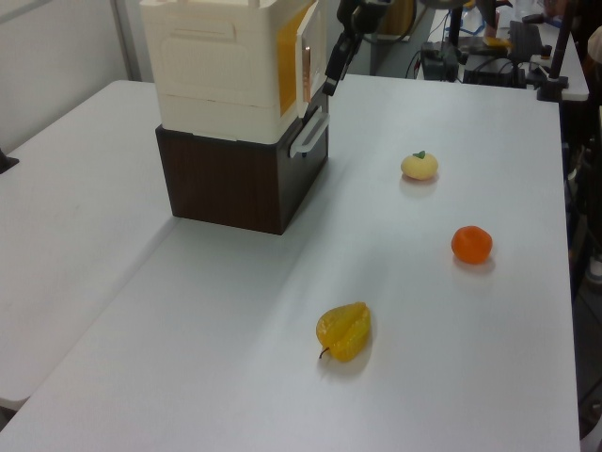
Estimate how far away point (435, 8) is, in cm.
81.0
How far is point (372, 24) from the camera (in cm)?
92.2
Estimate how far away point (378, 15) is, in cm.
91.6
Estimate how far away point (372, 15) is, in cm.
91.0
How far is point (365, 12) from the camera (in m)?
0.905
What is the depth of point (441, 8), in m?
0.803
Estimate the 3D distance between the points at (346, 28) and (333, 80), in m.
0.091
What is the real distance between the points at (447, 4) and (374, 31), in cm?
17.1
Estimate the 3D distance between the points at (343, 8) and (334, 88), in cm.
13.7
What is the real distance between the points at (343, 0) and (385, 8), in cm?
6.7
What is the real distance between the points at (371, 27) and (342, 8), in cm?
5.5
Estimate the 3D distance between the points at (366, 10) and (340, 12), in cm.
4.7
